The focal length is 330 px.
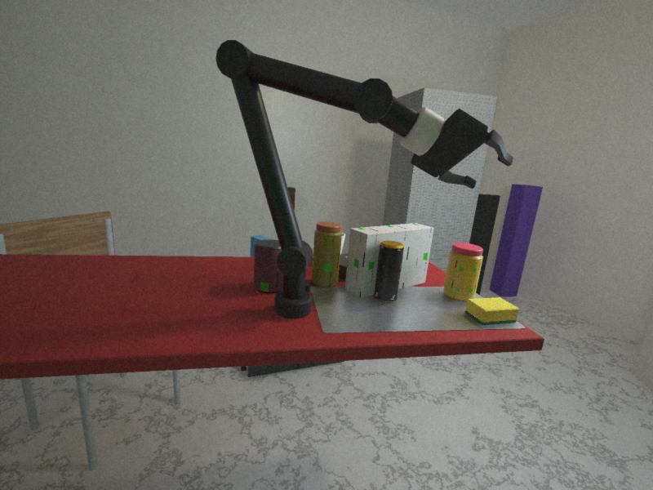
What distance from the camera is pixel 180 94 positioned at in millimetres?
2499

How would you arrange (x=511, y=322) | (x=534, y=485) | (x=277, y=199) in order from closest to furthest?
(x=277, y=199), (x=511, y=322), (x=534, y=485)

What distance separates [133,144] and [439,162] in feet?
8.516

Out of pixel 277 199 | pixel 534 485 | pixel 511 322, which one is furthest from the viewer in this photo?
pixel 534 485

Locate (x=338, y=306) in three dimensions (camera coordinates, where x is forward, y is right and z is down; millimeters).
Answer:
(714, 25, 133)

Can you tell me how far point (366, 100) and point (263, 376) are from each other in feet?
5.325

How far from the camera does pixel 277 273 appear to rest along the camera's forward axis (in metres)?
0.747

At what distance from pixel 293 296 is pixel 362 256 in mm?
190

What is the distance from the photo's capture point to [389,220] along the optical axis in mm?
2290

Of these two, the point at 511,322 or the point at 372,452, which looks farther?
the point at 372,452

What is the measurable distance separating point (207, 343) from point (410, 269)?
514 millimetres

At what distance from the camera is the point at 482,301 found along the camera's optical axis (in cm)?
71.0

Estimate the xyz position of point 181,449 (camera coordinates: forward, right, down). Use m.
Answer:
(1.317, -0.575, 0.811)

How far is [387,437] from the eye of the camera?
1447mm

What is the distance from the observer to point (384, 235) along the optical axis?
756 millimetres

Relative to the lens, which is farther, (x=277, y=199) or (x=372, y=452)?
(x=372, y=452)

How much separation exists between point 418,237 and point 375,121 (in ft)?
1.242

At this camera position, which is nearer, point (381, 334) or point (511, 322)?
point (381, 334)

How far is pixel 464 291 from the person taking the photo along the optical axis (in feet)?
2.545

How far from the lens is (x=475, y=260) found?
2.481ft

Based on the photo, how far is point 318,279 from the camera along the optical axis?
80.5 cm

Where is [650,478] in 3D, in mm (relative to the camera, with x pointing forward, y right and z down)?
(1344, 1314, 944)

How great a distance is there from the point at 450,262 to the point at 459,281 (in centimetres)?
4.8
